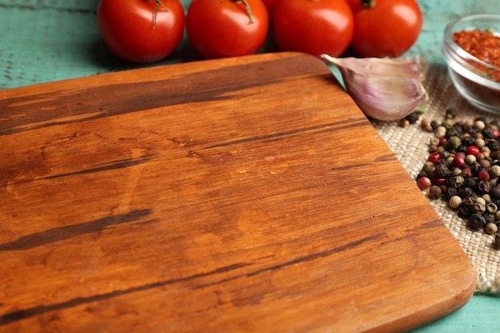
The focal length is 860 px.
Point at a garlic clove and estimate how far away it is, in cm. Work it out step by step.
Location: (382, 85)
Edge pixels: (321, 57), (426, 101)
Apparent span = sqrt((426 - 321)^2 + (101 - 57)^2) = 114 px
Actual span: about 3.6 cm
Depth = focal length * actual span / apparent span = 860 * 3.6 / 114 = 27.2 cm
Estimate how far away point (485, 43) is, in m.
0.296
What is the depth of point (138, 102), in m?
0.258
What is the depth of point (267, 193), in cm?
23.5
